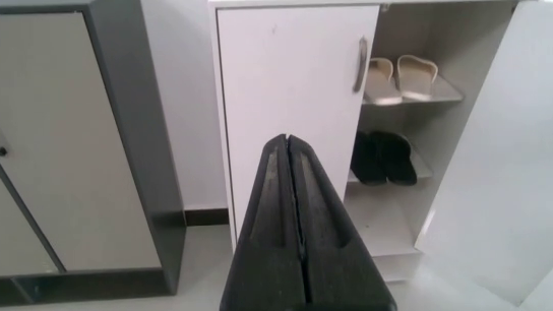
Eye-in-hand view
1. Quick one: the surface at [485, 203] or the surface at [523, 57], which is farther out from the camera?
It's the surface at [485, 203].
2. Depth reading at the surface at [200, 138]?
About 85.4 cm.
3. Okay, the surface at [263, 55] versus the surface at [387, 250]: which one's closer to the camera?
The surface at [263, 55] is closer to the camera.
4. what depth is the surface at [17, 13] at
Roughly 42.3 cm from the viewpoint.
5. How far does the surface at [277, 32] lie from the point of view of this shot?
I'd say 46.9 cm.
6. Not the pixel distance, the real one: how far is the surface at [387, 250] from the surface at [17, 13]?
That's roughly 82.3 cm.
